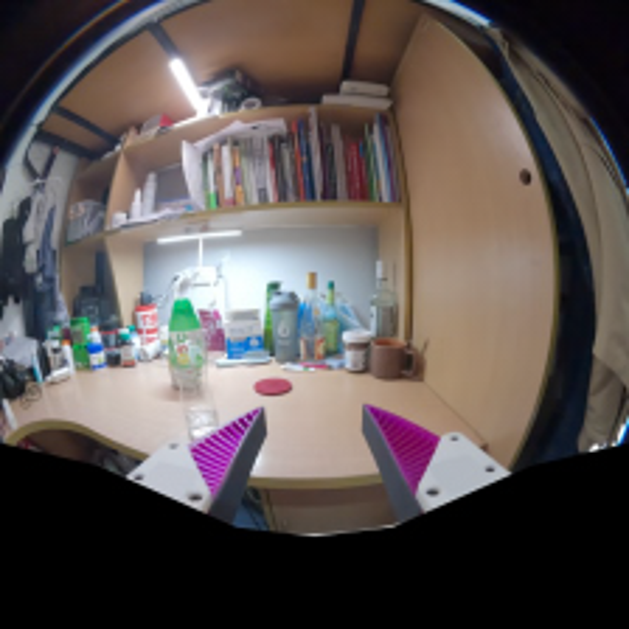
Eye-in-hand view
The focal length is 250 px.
1. How far is point (x=453, y=296) from where the picture was taken?
1) 0.665 meters
2) 0.440 meters
2
2. Let me know the depth of the green-capped bottle at (x=186, y=341).
1) 0.167 meters
2) 0.315 meters
3) 0.088 meters
2
3. please estimate depth for the table at (x=310, y=422)
1) 0.850 meters
2) 1.217 meters
3) 0.415 meters
4) 0.594 meters
3
4. What distance is there between point (x=453, y=296) and the green-capped bottle at (x=186, y=341)?
1) 0.485 meters
2) 0.278 meters
1
5. Camera-to-point (x=315, y=195) range?
1) 0.058 meters
2) 0.128 meters
3) 0.620 meters
4) 0.282 meters
3
6. Let me know the depth of point (x=262, y=313).
1) 1.617 meters
2) 1.025 meters
3) 2.552 meters
4) 4.028 meters
2
7. Point (x=136, y=307) or point (x=456, y=293), which one's closer?
1) point (x=456, y=293)
2) point (x=136, y=307)
1
